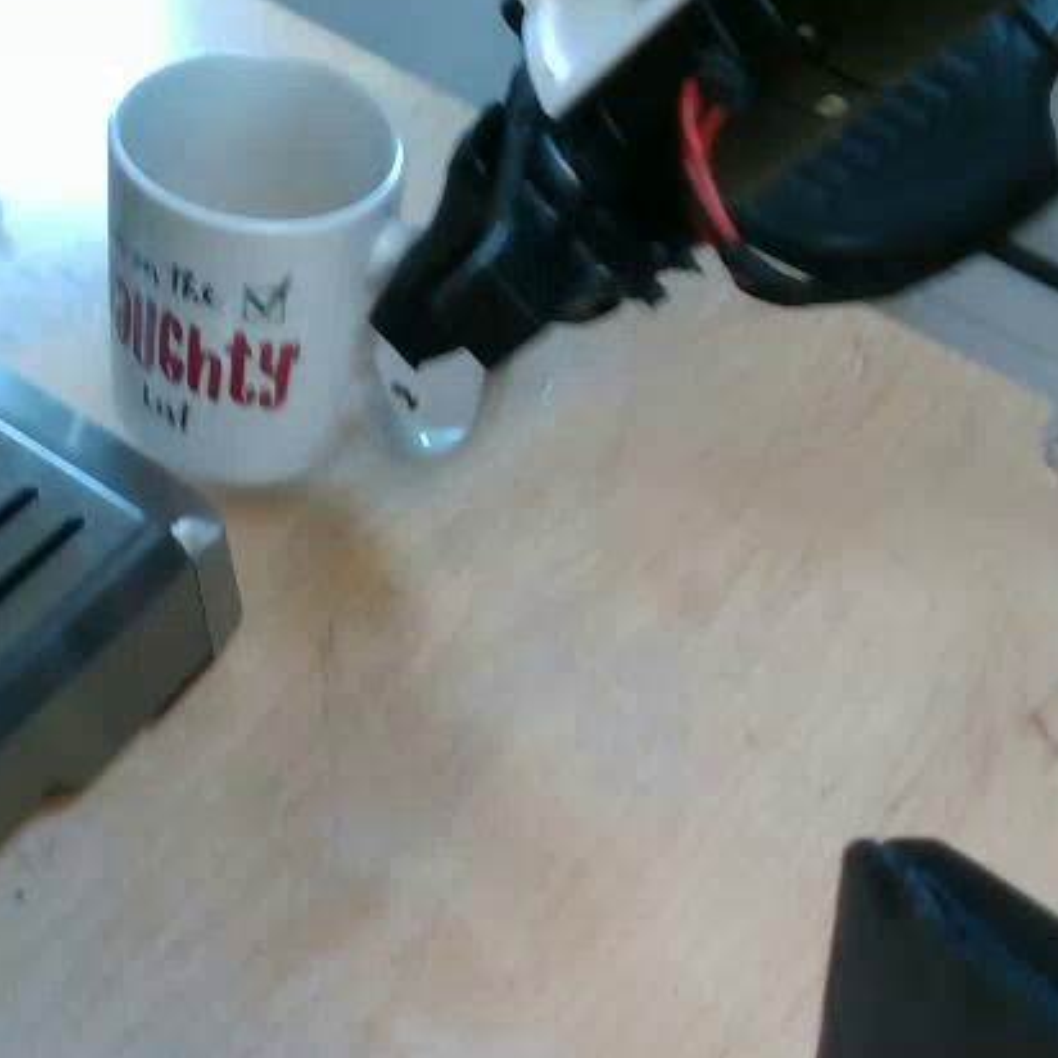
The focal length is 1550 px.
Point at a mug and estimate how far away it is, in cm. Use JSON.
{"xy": [252, 255], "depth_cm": 39.9}
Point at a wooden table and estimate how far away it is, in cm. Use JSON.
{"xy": [643, 722], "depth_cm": 46.6}
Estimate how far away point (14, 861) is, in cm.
41.0
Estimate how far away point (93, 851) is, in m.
0.415
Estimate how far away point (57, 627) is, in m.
0.387
